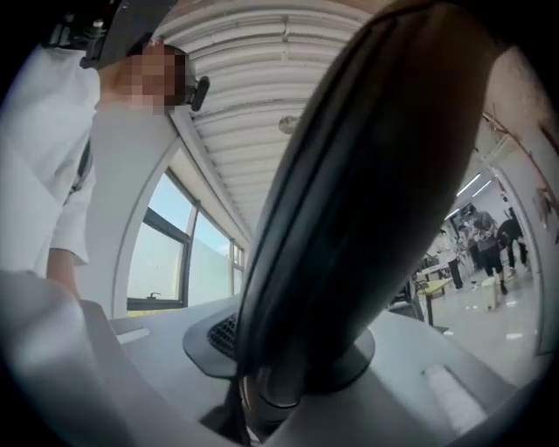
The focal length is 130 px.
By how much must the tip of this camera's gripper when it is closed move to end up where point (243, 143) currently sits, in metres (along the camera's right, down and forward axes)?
(-0.444, -1.123, 1.356)

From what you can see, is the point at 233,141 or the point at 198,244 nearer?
the point at 233,141

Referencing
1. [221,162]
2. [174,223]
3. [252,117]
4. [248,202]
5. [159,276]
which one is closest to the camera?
[159,276]

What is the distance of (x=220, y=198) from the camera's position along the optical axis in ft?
6.77

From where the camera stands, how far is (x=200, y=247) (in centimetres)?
193.2

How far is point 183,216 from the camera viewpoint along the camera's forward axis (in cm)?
160.2

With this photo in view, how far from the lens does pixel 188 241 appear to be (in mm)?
1532

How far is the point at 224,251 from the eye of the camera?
2.82 metres

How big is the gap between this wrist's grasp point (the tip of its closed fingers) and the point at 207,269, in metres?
2.37

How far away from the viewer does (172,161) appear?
46.93 inches

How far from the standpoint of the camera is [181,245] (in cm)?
145.7

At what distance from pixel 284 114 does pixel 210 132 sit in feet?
2.88

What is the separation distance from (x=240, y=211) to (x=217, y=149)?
147.6 cm

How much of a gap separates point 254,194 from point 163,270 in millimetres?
1826

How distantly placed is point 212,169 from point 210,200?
0.49m

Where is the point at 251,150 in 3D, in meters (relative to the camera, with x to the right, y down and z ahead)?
(-0.369, -1.027, 1.569)

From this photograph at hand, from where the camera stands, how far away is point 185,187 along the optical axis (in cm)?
158.3

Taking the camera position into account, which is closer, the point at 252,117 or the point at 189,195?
the point at 252,117

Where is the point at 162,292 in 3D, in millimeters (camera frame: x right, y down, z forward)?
(-1206, 657, 1028)

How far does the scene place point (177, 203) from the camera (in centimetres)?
147.9

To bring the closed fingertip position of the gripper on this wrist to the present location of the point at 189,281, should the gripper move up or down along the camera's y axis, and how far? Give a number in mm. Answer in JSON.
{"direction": "down", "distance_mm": 662}

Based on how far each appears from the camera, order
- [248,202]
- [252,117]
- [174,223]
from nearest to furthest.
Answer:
[252,117] < [174,223] < [248,202]

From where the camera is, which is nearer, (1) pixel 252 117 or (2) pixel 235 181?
(1) pixel 252 117

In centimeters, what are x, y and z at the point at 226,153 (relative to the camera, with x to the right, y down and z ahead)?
(-69.4, -99.9, 154.2)

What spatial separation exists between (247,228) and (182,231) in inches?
78.20

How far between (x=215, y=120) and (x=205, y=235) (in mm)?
1744
